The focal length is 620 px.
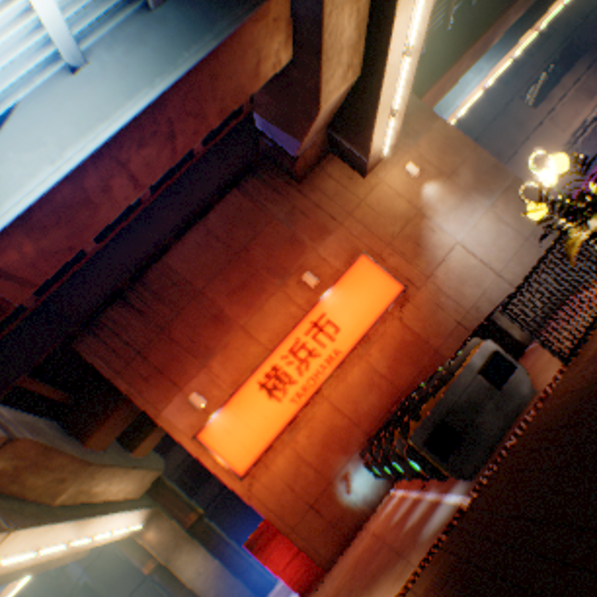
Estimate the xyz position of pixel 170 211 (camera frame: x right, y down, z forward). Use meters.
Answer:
(-3.50, -2.49, 18.48)

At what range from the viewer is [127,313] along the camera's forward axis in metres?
17.6

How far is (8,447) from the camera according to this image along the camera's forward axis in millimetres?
15923

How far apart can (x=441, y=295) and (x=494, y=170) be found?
4.47m

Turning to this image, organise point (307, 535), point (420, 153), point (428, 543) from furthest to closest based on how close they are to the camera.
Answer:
point (420, 153), point (307, 535), point (428, 543)

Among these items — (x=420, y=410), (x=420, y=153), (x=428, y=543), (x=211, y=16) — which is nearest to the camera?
(x=428, y=543)

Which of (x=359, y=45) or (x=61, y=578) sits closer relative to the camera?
(x=359, y=45)

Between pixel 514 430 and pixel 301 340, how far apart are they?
9.12 meters

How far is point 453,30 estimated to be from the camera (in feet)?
79.5

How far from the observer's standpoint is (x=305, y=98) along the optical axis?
46.1 ft

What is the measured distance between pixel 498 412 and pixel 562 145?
44998 millimetres

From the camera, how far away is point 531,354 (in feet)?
37.9

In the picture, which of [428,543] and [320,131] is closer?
[428,543]

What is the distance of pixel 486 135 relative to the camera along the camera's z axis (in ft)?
154

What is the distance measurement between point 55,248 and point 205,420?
6877 mm

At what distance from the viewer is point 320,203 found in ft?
60.4

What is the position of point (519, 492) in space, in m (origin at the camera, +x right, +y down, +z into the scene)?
(2.33, 2.02, 6.27)

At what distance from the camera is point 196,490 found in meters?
40.6

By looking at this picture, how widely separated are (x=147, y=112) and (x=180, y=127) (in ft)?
3.76

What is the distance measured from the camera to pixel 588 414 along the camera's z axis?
6.03 meters

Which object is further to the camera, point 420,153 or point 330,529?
point 420,153

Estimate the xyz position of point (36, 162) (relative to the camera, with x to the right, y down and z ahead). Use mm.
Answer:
(-3967, -2112, 10334)

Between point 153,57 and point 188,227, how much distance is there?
28.7ft
